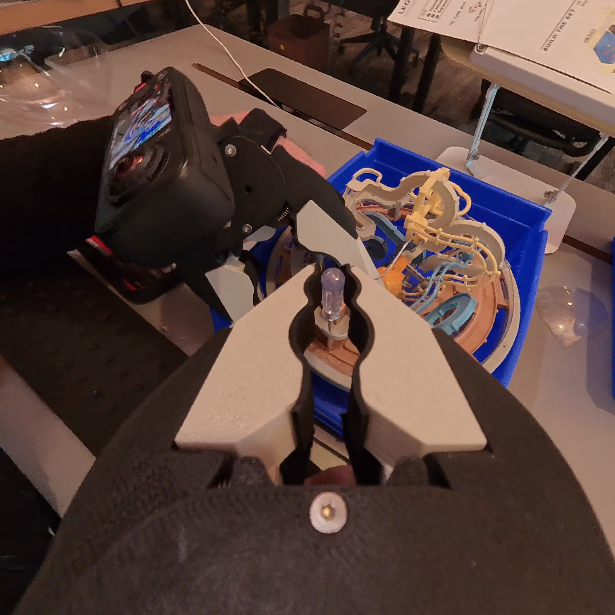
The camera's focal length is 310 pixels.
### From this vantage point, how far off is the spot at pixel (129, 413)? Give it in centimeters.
About 27.8 cm.

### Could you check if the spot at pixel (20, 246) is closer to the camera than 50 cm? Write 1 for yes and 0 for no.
1

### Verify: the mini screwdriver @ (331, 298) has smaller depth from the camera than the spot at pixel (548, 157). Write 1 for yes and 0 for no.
1

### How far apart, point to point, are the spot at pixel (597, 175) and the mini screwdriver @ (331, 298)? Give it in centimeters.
Straight line: 249.6 cm.

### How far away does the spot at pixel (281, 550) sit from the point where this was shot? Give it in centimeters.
It's roughly 4.7 cm from the lens.

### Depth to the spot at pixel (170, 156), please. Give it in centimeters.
Maybe 9.9 cm.

